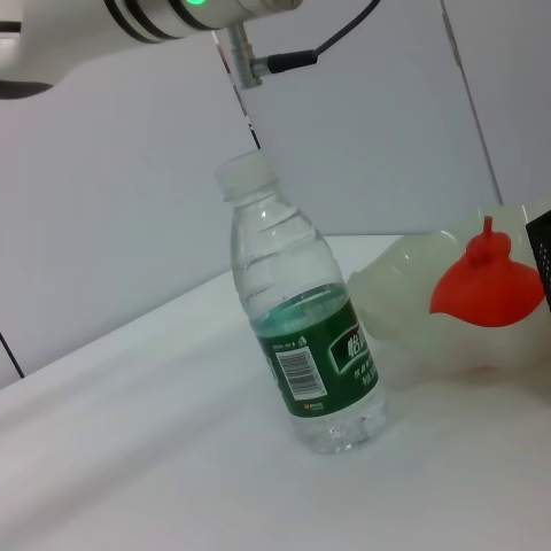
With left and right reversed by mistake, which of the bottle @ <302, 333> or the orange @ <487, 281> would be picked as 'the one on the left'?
The orange.
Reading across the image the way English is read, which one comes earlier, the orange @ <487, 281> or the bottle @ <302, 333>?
The bottle.
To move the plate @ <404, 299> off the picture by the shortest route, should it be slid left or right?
Right.
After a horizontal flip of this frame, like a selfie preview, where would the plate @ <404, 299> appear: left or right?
Left.
